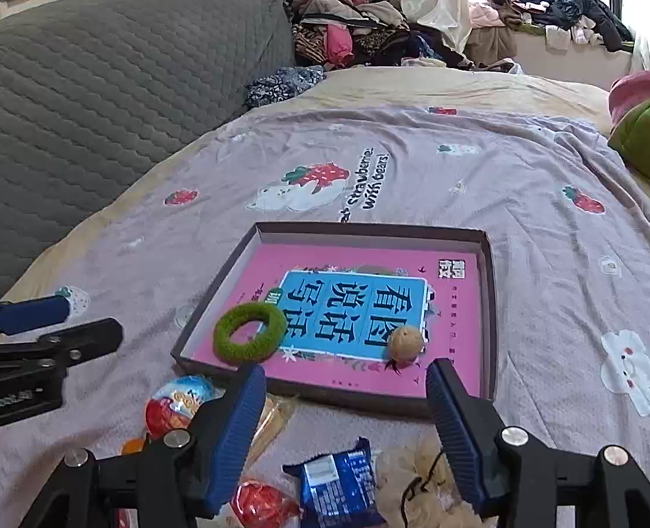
If I'm looking through this camera, how far away is the spot at (x=249, y=59)? About 1.25 meters.
Looking at this photo, would you say the spot at (x=438, y=59) is nearer to the camera than the spot at (x=324, y=185)? (Y/N) N.
is the camera less than 0.46 meters away from the spot at (x=441, y=143)
(Y/N) N.
quick q: the spot at (x=261, y=94) farther from cam than the spot at (x=511, y=69)? (Y/N) N.
Kindly provide the distance between the spot at (x=438, y=59) and the spot at (x=511, y=69). About 0.48 meters.
In this picture, how far from the camera is the spot at (x=581, y=141)? About 0.58 meters.
